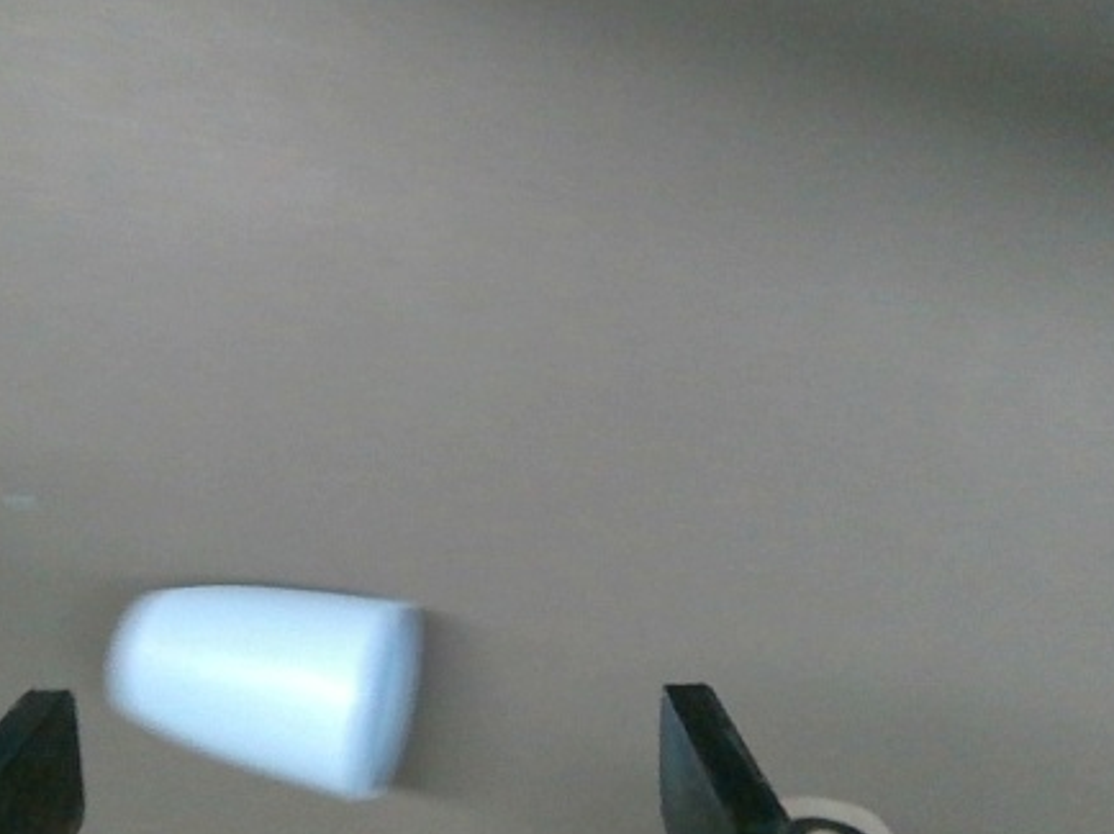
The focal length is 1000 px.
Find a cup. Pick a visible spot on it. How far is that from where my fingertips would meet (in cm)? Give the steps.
Where the fingertips would meet: pixel (374, 751), depth: about 16.4 cm
Cup: pixel (270, 686), depth: about 39.4 cm
Ahead = object depth - fingertip depth = 39.4 - 16.4 = 23.0 cm
Right of the fingertips: about -5.5 cm
Down from the fingertips: about 6.1 cm
Distance = sqrt(ahead^2 + right^2 + down^2) = sqrt(23.0^2 + (-5.5)^2 + 6.1^2) = 24.4 cm
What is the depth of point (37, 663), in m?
0.461
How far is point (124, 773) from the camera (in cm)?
45.6
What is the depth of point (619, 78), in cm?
43.2
